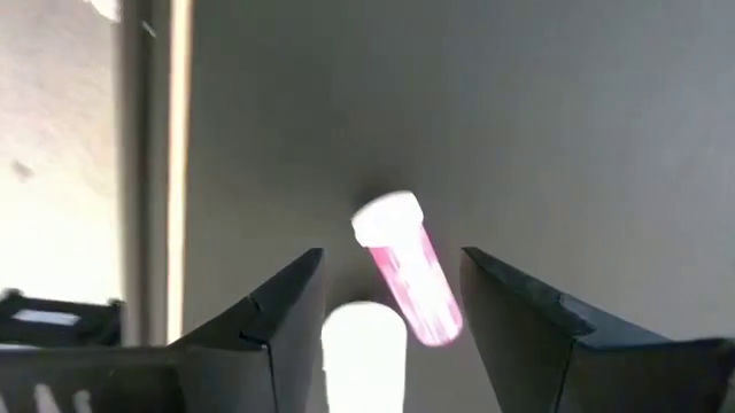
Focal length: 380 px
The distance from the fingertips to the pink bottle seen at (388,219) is 34 millimeters.
